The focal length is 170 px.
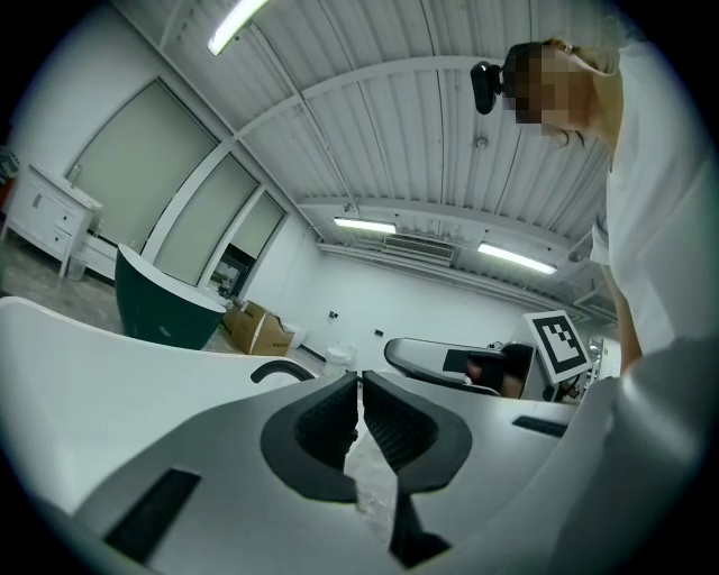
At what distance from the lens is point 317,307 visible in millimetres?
4050

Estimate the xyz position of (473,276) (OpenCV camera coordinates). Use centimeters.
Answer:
(209.9, -18.9, 274.0)

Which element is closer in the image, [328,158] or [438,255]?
[328,158]

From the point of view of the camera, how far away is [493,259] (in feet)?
8.308

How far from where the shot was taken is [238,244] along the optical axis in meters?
2.700

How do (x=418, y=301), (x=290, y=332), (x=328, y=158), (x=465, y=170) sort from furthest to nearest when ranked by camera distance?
(x=418, y=301) > (x=290, y=332) > (x=328, y=158) > (x=465, y=170)

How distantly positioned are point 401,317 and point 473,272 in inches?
71.68

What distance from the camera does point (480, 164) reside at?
1315mm

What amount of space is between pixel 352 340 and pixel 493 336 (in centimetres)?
283.5

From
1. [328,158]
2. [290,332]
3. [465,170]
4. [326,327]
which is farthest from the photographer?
[326,327]

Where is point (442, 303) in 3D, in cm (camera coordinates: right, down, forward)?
(166.6, 33.1, 316.2)

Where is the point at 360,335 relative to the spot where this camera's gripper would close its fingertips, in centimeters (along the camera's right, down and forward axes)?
(2.9, 96.5, 339.0)

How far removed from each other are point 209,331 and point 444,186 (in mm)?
3151

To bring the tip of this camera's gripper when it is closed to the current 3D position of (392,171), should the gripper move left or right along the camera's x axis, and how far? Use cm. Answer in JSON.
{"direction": "right", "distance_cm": 43.5}

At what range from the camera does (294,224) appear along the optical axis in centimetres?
352.2

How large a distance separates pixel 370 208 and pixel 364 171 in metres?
0.566

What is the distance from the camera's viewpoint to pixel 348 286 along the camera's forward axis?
12.994 feet

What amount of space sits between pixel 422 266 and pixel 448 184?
1631 millimetres

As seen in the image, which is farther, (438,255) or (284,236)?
(284,236)

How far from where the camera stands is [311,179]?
2.598 m

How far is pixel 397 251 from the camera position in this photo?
3.256 metres

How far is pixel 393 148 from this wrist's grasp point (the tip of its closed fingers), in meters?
2.263

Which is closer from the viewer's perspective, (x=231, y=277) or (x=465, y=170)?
(x=465, y=170)

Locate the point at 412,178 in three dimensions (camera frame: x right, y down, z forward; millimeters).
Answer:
(699, -1403, 1897)

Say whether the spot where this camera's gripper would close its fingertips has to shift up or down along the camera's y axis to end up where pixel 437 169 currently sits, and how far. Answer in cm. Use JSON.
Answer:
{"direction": "up", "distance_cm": 142.5}

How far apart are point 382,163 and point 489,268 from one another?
2.736 meters

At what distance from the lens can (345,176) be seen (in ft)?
7.592
